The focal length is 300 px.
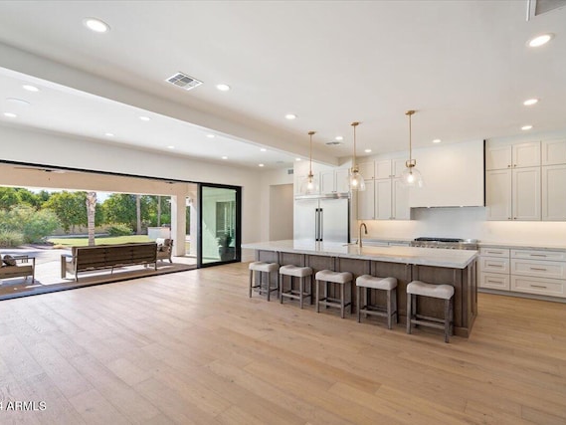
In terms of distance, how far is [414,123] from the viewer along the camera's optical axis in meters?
4.43

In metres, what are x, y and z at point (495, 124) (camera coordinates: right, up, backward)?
(3.26, 1.34, -4.41)

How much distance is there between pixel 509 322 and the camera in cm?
365

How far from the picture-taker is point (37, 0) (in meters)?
2.00

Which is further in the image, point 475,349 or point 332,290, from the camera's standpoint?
point 332,290

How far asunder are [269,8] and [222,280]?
5277 millimetres

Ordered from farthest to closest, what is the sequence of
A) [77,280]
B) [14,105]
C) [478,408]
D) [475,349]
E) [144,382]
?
[77,280]
[14,105]
[475,349]
[144,382]
[478,408]

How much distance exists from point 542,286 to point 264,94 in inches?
201

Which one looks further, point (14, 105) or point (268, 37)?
point (14, 105)

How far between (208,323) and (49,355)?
1.56 metres

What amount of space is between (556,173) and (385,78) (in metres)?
3.83

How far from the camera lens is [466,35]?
7.41 feet

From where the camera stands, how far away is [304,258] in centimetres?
468

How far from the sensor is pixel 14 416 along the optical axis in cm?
210

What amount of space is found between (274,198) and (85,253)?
16.7ft

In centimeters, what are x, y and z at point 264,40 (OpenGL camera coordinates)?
(-15, 139, -238)

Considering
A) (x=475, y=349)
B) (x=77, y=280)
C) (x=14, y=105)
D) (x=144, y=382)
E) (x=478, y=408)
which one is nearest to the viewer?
(x=478, y=408)

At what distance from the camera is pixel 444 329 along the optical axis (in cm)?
328

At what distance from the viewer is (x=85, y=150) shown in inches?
225

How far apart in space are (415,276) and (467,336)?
0.82m

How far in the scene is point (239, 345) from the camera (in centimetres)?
310

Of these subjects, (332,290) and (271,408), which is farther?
(332,290)

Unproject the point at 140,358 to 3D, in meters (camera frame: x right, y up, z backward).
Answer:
(-1.35, -1.39, -2.86)
